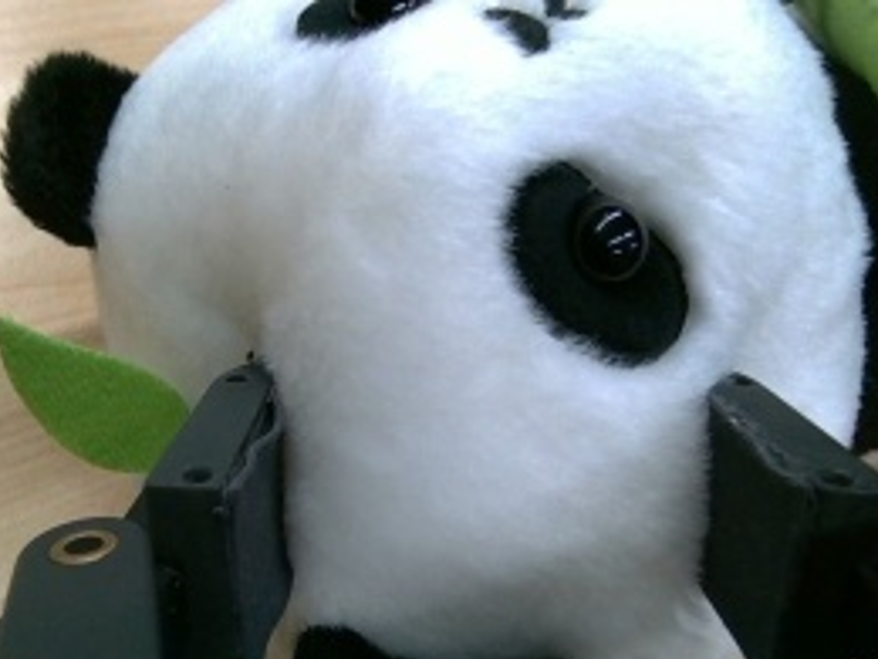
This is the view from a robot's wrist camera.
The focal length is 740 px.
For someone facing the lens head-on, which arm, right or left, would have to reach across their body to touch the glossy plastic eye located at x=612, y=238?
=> Right
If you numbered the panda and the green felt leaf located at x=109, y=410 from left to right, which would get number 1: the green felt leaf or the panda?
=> The green felt leaf
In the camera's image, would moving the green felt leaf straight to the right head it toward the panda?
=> Yes
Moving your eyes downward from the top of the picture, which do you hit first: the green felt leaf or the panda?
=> The panda
